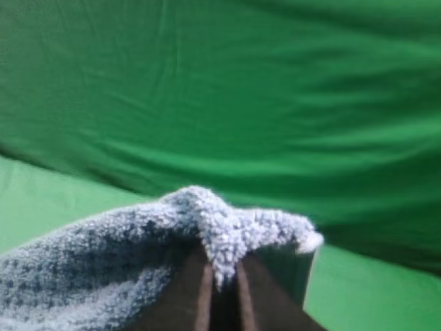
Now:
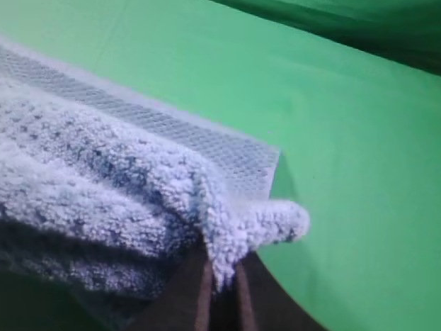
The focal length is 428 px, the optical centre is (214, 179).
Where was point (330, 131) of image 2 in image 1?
out of view
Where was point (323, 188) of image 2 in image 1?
out of view
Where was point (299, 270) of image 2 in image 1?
out of view
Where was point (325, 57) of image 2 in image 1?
[311, 295]
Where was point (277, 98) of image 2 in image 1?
out of view
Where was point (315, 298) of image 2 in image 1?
out of view
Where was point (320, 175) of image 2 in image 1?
out of view
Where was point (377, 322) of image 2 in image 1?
out of view
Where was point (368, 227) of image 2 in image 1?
out of view
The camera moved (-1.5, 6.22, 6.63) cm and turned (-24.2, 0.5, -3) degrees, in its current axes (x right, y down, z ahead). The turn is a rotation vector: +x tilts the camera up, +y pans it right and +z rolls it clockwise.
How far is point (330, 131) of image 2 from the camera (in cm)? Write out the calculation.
Match in image 1: out of view, so can't triangulate
Depth by eye ≈ 51.0 cm
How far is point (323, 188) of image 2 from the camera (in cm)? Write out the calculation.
Match in image 1: out of view, so can't triangulate
Depth by eye ≈ 48.0 cm
